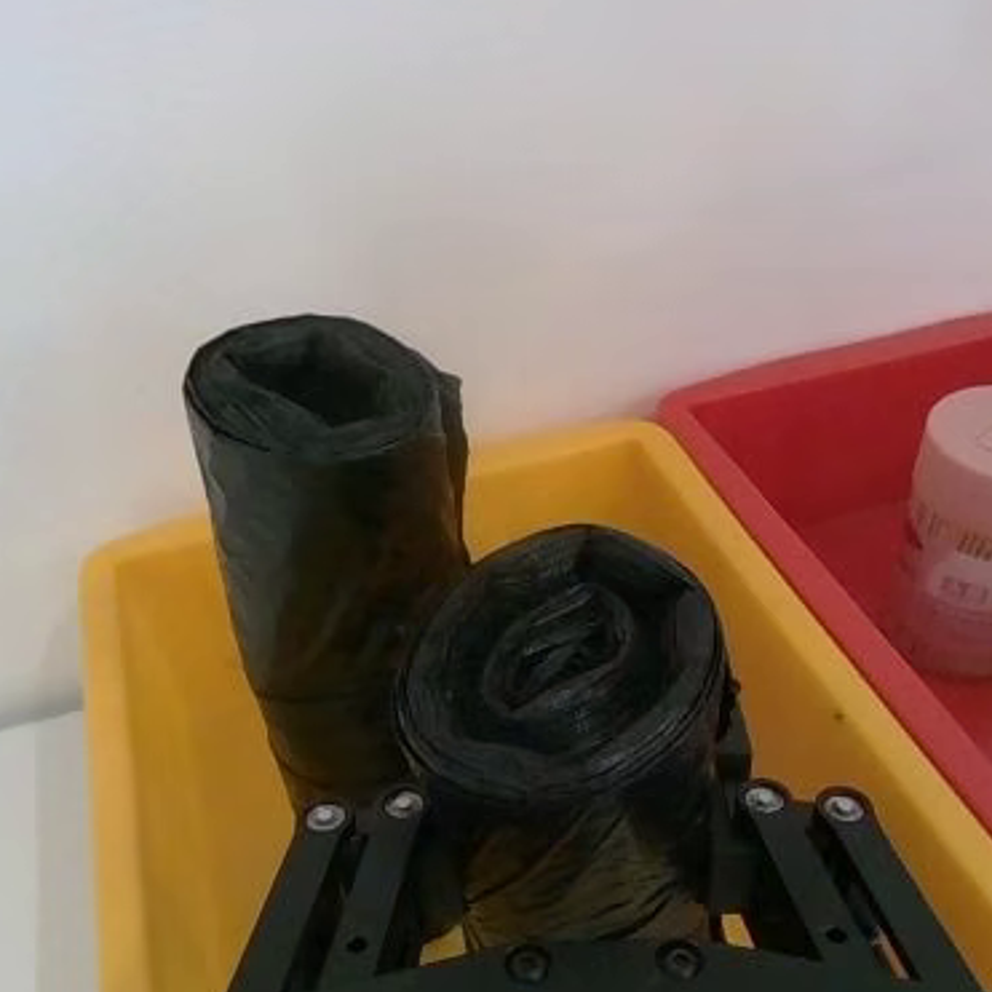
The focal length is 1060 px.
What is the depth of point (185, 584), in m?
0.317
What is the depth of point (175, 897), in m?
0.251
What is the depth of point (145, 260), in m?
0.270
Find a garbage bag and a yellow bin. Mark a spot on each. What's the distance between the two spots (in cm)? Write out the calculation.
Garbage bag: at (324, 426), depth ≈ 18.2 cm
Yellow bin: at (193, 824), depth ≈ 29.8 cm
Offset across the image ≈ 11.0 cm
Depth offset = 29.8 - 18.2 = 11.6 cm
Total distance = √(offset across the image² + depth offset²) = √(11.0² + 11.6²) = 16.0 cm
